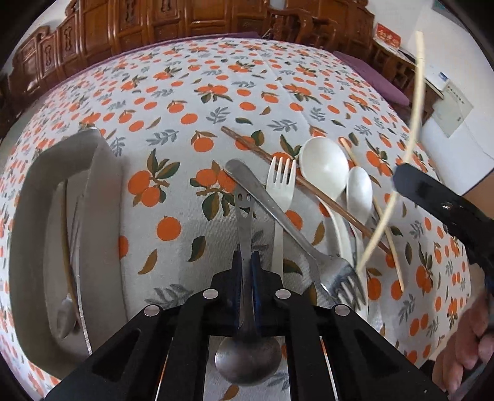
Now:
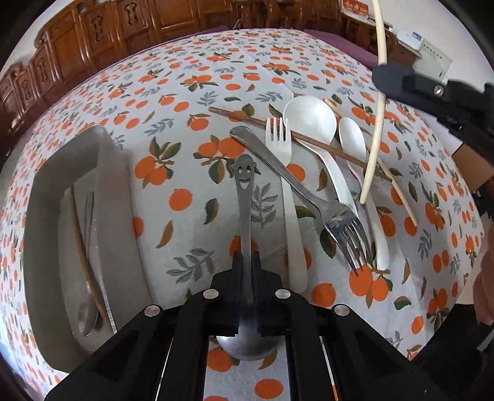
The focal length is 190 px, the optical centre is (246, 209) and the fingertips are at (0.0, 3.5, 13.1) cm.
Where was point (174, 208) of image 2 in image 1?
[161, 236]
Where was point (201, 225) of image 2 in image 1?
[185, 262]
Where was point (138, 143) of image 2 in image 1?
[137, 152]
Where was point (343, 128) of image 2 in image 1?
[353, 180]
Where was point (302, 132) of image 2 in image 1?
[309, 177]
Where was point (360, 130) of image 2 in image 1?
[370, 181]
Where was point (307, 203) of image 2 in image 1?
[298, 257]
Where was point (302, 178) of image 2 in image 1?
[299, 228]
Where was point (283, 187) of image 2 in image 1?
[275, 237]
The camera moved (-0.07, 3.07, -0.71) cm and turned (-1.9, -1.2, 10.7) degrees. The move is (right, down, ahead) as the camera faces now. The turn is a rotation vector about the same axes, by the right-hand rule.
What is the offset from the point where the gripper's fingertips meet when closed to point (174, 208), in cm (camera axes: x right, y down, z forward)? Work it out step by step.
Match in image 1: (161, 236)
Lens distortion: too large to triangulate
Depth ≈ 15.1 cm
Right of the camera ≈ -6.0 cm
Down from the camera ≈ -0.2 cm
Offset = (right, down, depth) - fingertips = (-6.0, -0.2, 15.1) - (0.0, 3.5, 13.1) = (-6.0, -3.7, 2.0) cm
Is that point where the fingertips would close? no
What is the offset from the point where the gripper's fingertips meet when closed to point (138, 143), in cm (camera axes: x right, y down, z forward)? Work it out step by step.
Match in image 1: (137, 152)
Lens distortion: too large to triangulate
Depth ≈ 18.4 cm
Right of the camera ≈ -12.5 cm
Down from the camera ≈ -7.6 cm
Offset = (right, down, depth) - fingertips = (-12.5, -7.6, 18.4) - (0.0, 3.5, 13.1) = (-12.5, -11.1, 5.3) cm
Is that point where the fingertips would close? no
